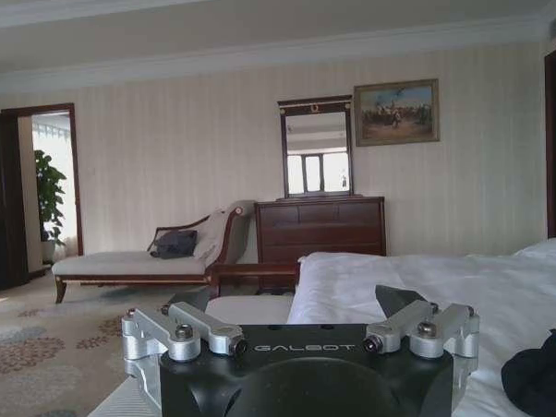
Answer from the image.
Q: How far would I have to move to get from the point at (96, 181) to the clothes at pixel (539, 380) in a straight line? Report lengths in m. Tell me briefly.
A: Best guess: 4.29 meters.
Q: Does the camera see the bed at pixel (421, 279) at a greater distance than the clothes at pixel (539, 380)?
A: Yes.
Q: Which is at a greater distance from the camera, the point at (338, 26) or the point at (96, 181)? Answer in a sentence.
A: That would be the point at (96, 181).
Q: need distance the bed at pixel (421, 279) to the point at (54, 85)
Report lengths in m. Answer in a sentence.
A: That's roughly 4.46 meters.
